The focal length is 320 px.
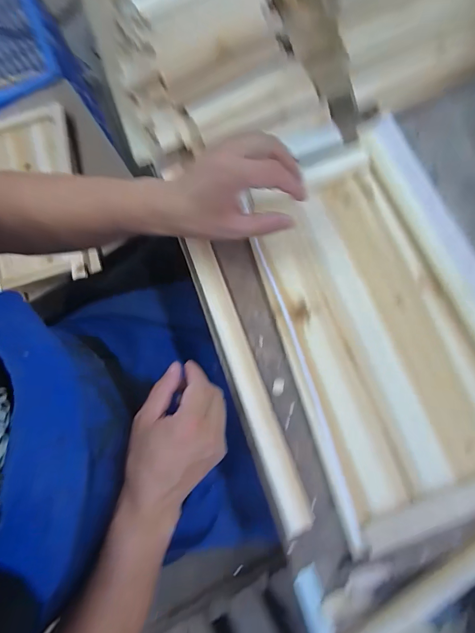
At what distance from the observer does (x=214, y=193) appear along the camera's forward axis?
32.0 cm

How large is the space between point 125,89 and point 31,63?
1.27 metres

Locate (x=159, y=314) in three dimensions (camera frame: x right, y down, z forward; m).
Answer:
(-0.114, 0.002, 0.506)

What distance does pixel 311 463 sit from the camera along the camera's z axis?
33.1 cm

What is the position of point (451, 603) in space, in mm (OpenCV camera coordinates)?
(207, 280, 270)

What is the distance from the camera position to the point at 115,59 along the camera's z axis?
48.8 cm

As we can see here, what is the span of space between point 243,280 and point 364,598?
0.35m

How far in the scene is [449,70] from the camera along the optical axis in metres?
0.42

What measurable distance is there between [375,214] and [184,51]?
0.30 m

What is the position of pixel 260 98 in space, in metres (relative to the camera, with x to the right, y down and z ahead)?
(0.034, -0.275, 0.430)

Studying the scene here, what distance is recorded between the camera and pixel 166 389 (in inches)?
12.93

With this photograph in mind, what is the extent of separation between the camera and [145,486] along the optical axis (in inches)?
11.53

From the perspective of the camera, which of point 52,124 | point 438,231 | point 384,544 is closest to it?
point 384,544

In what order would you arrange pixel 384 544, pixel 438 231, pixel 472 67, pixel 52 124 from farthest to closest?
pixel 52 124 → pixel 472 67 → pixel 438 231 → pixel 384 544

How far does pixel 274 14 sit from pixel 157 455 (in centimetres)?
52.2

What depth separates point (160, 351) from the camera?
0.45m

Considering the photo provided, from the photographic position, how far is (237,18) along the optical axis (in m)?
0.42

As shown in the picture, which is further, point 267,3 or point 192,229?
point 267,3

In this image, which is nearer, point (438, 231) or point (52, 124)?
point (438, 231)

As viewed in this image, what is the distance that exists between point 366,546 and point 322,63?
602 millimetres

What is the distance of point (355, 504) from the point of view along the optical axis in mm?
307

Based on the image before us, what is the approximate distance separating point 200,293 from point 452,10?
463 millimetres

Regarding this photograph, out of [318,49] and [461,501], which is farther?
[318,49]
